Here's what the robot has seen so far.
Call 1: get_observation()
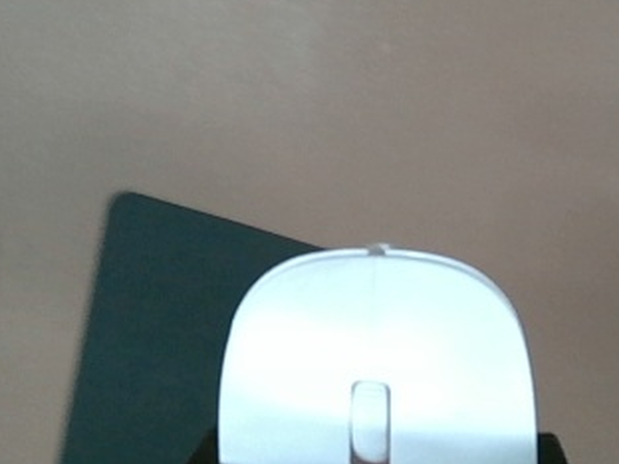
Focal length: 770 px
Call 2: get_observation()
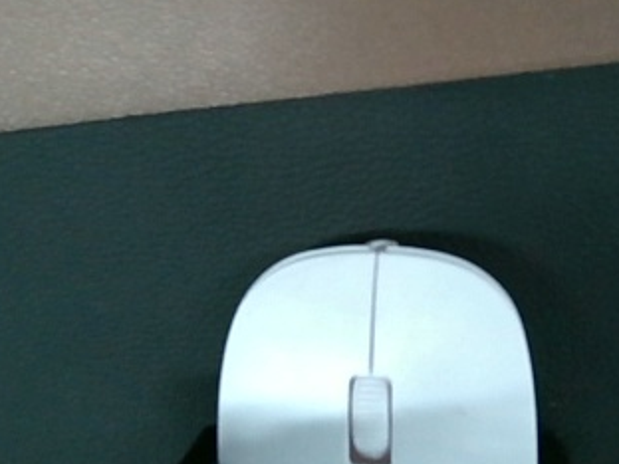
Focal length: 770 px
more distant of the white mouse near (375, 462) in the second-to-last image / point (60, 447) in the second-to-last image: point (60, 447) in the second-to-last image
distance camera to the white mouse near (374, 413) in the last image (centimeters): 13.1
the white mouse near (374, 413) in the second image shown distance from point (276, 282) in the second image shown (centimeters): 2.8
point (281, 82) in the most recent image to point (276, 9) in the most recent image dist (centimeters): 1.3
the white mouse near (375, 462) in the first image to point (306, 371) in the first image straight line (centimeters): 2.0
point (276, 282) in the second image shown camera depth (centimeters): 13.6
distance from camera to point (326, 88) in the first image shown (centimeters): 37.1
